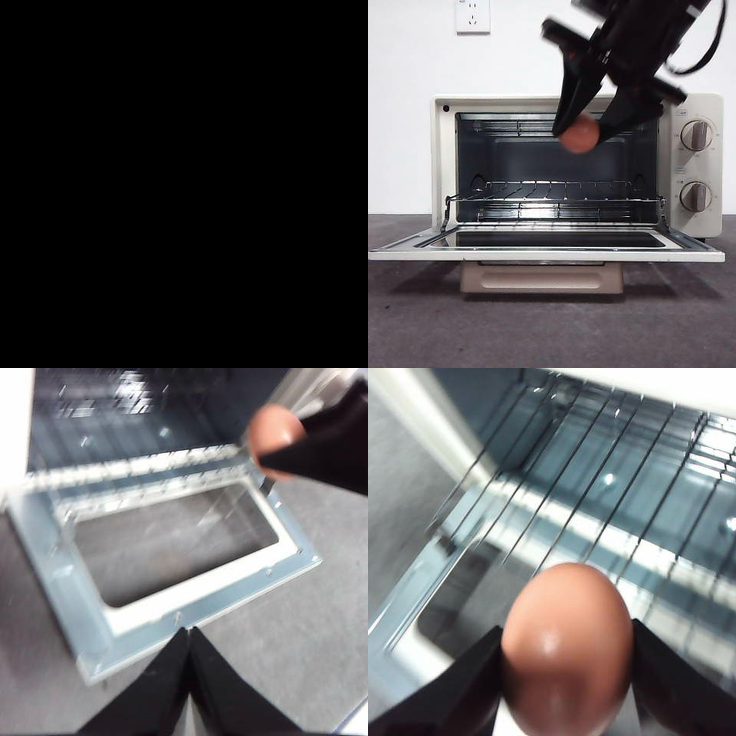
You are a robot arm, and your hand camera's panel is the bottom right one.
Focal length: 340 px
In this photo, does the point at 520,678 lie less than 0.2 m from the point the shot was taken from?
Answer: Yes
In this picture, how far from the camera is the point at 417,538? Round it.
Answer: ~0.35 m
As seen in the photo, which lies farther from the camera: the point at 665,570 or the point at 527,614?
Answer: The point at 665,570
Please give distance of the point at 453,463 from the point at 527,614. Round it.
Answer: ~0.20 m
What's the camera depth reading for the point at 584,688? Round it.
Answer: ~0.10 m
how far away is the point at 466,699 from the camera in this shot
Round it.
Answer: ~0.08 m
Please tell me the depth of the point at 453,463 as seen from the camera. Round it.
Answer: ~0.27 m
